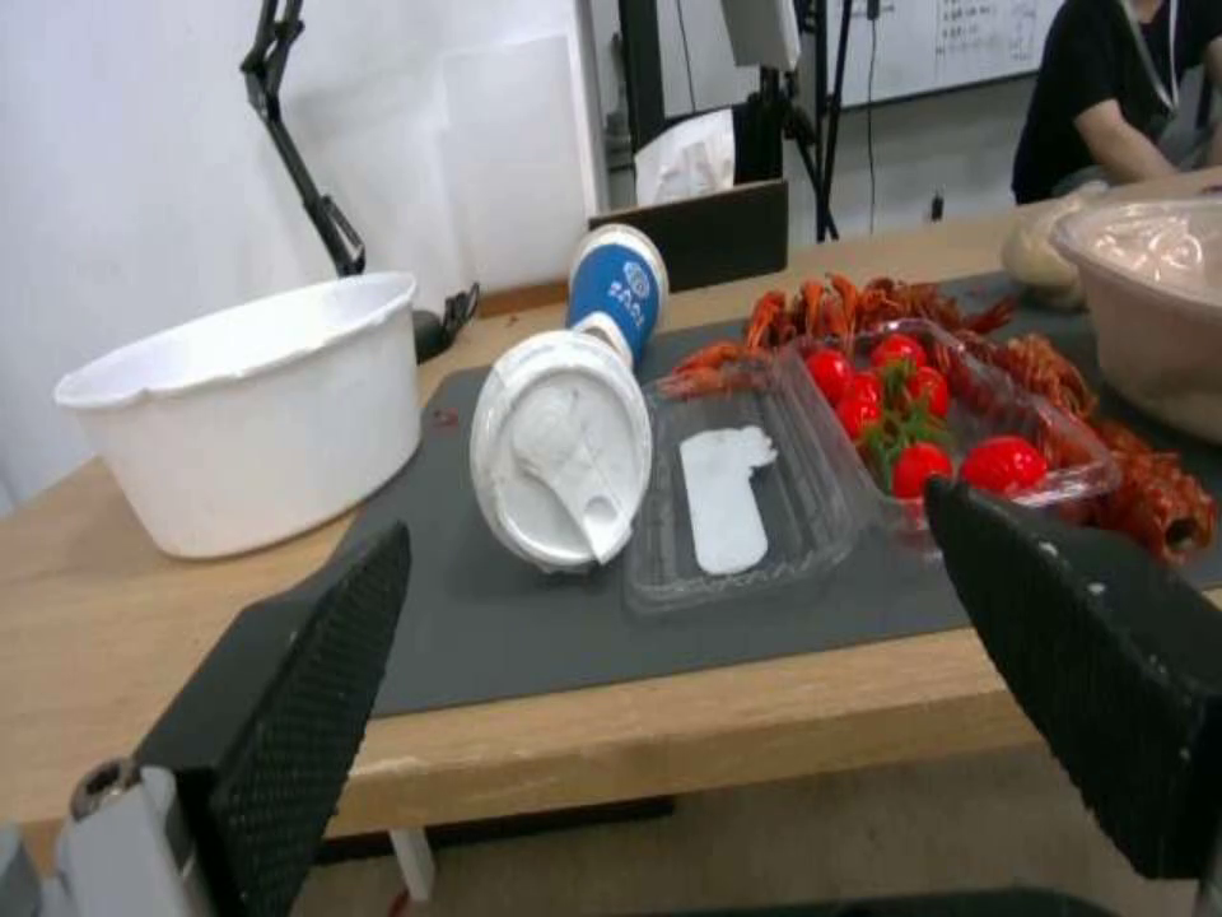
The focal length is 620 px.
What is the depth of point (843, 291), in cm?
48.9
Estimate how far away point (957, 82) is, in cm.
244.1
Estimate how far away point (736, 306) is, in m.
0.658
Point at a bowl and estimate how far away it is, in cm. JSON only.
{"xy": [256, 418], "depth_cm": 35.9}
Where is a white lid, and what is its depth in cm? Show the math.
Position in the image: (561, 441)
Edge pixels: (470, 450), (651, 450)
Span in pixels = 651 - 470 = 181 px
True span ≈ 8.5 cm
Distance = focal length × true span / span in pixels = 620 × 8.5 / 181 = 29.1 cm
